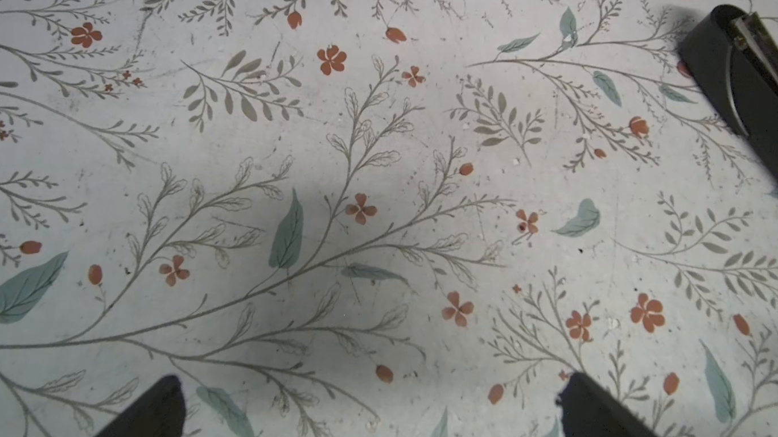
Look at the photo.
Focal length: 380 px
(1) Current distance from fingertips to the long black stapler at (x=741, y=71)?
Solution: Roughly 25.0 cm.
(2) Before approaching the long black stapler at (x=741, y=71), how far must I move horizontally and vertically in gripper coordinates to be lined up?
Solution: Right 20.0 cm and up 4.3 cm.
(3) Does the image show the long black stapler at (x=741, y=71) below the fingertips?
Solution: No.
